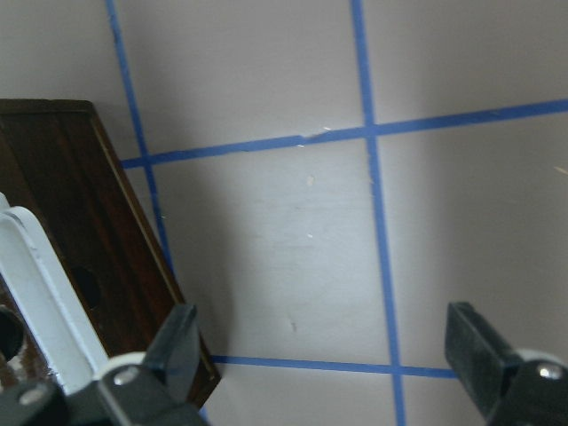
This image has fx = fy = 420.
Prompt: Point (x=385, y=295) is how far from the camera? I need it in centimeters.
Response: around 39.8 cm

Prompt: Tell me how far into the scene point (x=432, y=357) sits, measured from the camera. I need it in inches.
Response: around 15.7 in

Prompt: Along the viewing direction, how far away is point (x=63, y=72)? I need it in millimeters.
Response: around 440 mm

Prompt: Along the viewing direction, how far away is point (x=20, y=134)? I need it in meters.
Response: around 0.353 m

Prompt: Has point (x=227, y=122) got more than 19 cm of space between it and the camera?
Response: yes

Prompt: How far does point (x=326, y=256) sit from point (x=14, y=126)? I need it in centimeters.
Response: around 29.7 cm

